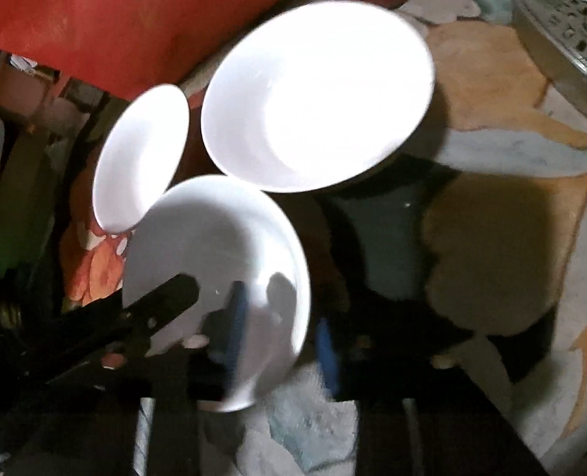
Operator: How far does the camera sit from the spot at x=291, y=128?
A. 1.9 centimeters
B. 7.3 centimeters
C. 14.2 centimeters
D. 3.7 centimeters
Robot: C.
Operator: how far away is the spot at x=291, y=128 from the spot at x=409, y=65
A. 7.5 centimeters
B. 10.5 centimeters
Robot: A.
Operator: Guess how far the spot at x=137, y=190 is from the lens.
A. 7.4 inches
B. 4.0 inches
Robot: A.
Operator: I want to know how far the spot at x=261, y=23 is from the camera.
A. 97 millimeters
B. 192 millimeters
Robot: B.
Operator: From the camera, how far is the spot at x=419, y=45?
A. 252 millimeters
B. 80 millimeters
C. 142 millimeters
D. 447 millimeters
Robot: B.
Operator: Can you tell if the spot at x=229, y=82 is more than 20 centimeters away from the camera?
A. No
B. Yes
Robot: A.
